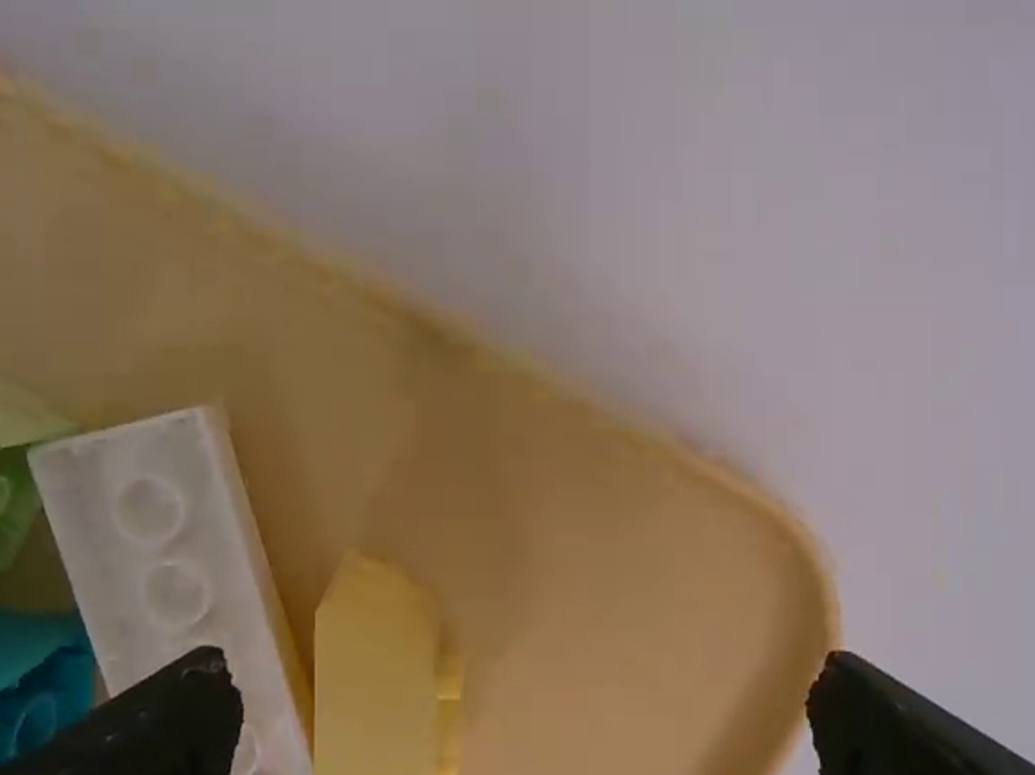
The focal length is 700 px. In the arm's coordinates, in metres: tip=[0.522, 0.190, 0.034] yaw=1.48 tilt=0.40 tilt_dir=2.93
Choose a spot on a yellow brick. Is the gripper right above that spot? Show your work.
Yellow brick: pixel (375, 718)
Where the gripper would land: (508, 590)
Error right in the picture ~ -0.023 m
Error up in the picture ~ -0.012 m
Picture right, in the arm's axes = (cos(yaw), sin(yaw)) = (cos(1.48), sin(1.48)) = (0.091, 0.996)
Picture up, in the arm's axes = (-sin(yaw), cos(yaw)) = (-0.996, 0.091)
Move = error right * picture right + error up * picture up = -0.023 * (0.091, 0.996) + (-0.012) * (-0.996, 0.091) = (0.010, -0.024) m
Goal = tip + move = (0.522, 0.190) + (0.010, -0.024) = (0.532, 0.166) m
Distance to move = sqrt(0.010**2 + (-0.024)**2) = 0.026 m
Lined up (within 0.02 m)? 0.026 >= 0.02, so no
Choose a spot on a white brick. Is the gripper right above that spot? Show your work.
White brick: pixel (183, 593)
Where the gripper would land: (508, 590)
Error right in the picture ~ -0.060 m
Error up in the picture ~ 0.005 m
Picture right, in the arm's axes = (cos(yaw), sin(yaw)) = (cos(1.48), sin(1.48)) = (0.091, 0.996)
Picture up, in the arm's axes = (-sin(yaw), cos(yaw)) = (-0.996, 0.091)
Move = error right * picture right + error up * picture up = -0.060 * (0.091, 0.996) + 0.005 * (-0.996, 0.091) = (-0.010, -0.059) m
Goal = tip + move = (0.522, 0.190) + (-0.010, -0.059) = (0.512, 0.131) m
Distance to move = sqrt((-0.010)**2 + (-0.059)**2) = 0.060 m
Lined up (within 0.02 m)? 0.060 >= 0.02, so no
